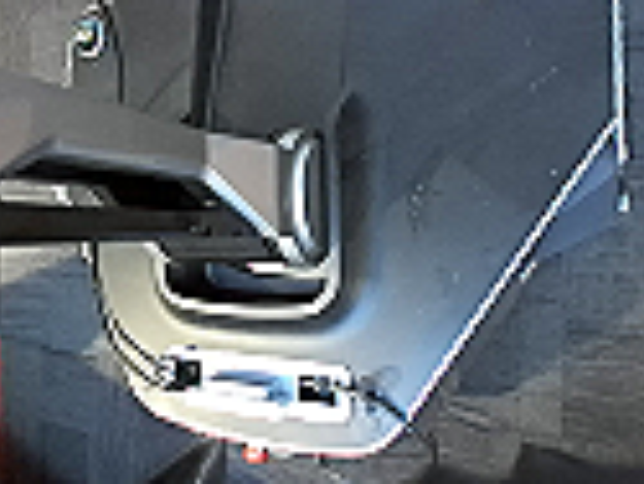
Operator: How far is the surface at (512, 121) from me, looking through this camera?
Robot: 399 mm.
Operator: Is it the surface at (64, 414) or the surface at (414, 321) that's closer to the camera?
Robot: The surface at (414, 321).
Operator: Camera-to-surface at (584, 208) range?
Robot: 407 mm.
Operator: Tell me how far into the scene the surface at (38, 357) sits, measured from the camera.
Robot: 1022 mm.
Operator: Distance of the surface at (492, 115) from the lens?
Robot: 406 mm.
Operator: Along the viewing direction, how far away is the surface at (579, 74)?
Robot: 383 mm.
